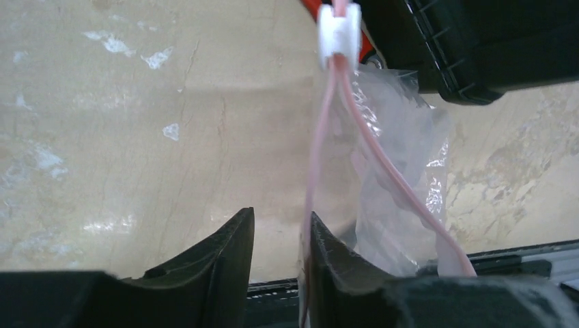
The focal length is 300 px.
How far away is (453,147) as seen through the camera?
0.423m

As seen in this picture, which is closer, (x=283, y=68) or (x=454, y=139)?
(x=283, y=68)

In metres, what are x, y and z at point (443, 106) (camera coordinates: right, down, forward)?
(0.207, -0.081, 0.404)

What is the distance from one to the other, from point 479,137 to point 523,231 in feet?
0.692

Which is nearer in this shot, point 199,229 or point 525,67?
point 525,67

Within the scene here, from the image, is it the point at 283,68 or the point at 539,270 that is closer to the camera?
the point at 283,68

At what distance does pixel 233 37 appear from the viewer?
0.991 feet

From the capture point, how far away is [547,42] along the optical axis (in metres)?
0.200

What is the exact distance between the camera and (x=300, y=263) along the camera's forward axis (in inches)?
14.46

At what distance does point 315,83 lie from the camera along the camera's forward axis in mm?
340

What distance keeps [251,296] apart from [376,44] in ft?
1.107

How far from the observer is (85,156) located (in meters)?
0.276

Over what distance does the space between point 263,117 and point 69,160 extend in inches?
7.48

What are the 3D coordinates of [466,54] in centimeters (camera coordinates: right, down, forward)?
(14.8, -9.4, 24.8)

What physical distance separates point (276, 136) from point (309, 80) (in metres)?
0.074

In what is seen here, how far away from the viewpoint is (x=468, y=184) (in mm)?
445

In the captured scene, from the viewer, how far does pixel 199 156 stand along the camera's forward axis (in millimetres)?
311

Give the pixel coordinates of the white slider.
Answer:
(339, 31)
